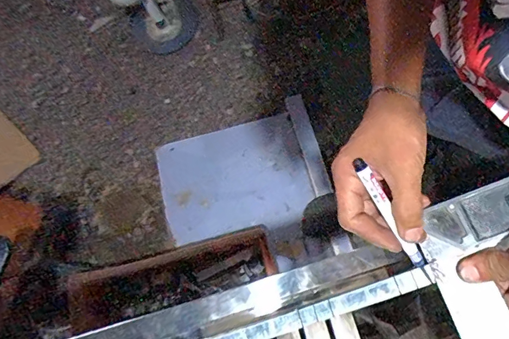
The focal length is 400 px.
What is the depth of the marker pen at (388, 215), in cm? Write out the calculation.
Opposite edges: (356, 158), (421, 267)
True size across the view ≈ 10.6 cm
Size in pixels = sqrt((421 - 356)^2 + (267 - 158)^2) = 127 px
Distance from the camera = focal length * true size / size in pixels = 400 * 10.6 / 127 = 33.4 cm
